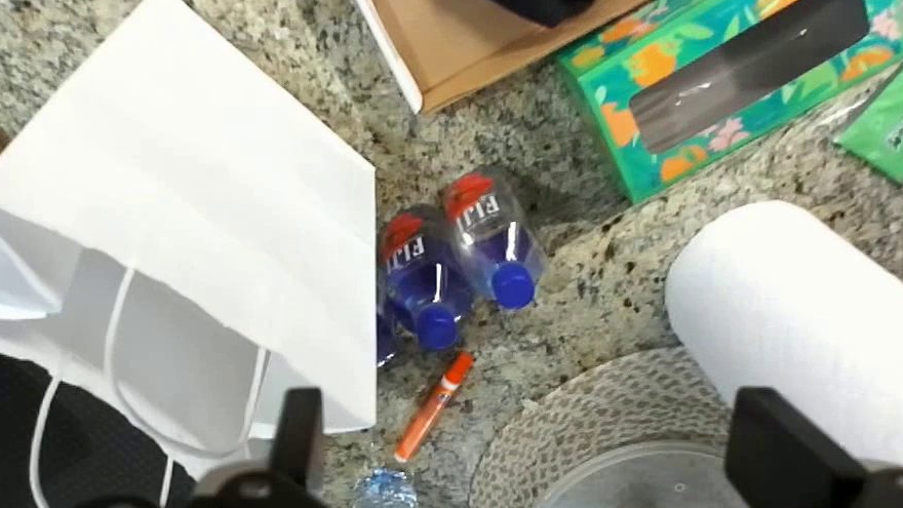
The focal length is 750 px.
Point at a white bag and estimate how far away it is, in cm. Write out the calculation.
Location: (169, 198)
Edges: (18, 135), (356, 428)
Size in pixels = √((356 − 18)² + (428 − 135)²) = 447 px
Actual size ≈ 22.3 cm
Depth = focal length × actual size ÷ size in pixels = 750 × 22.3 ÷ 447 = 37.4 cm
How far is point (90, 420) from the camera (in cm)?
192.7
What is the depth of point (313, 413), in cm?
14.6
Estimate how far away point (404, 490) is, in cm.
74.1
